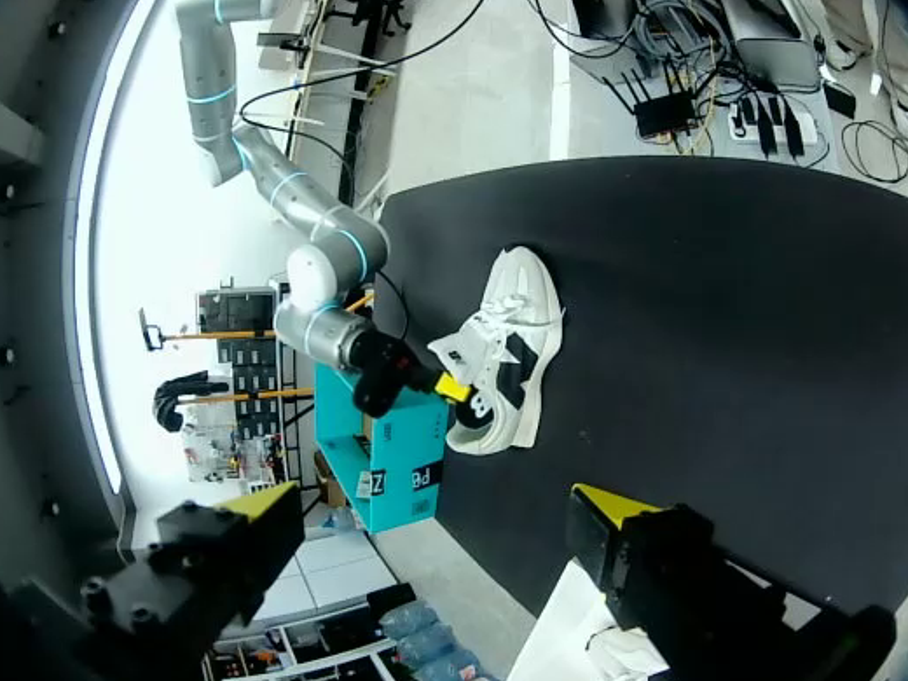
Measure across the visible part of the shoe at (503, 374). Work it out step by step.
Physical size: about 23.4 cm
Edge pixels: (486, 285), (518, 446)
Apparent size = sqrt((518 - 486)^2 + (446 - 285)^2) = 164 px
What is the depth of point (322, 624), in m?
2.30
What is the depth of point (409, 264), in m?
0.79
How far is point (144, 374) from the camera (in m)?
2.61
